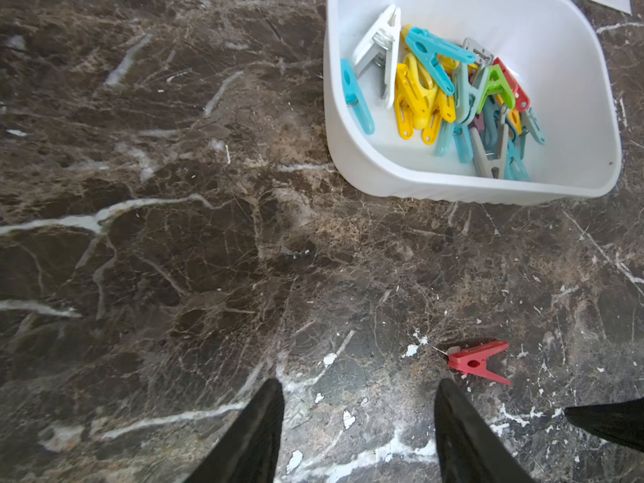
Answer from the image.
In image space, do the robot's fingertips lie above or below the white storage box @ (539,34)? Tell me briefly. In the photo, the robot's fingertips are below the white storage box @ (539,34).
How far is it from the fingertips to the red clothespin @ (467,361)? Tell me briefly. 0.141 m, roughly.
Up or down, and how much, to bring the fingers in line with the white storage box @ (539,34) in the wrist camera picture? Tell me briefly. The white storage box is 0.135 m up.
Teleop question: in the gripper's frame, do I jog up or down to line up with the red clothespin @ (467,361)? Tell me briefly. Move the gripper down.
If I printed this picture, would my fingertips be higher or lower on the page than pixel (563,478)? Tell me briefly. In the picture, the fingertips appear higher than pixel (563,478).
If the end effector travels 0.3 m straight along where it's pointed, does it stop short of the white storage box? Nope
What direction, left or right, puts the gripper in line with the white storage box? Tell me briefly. right
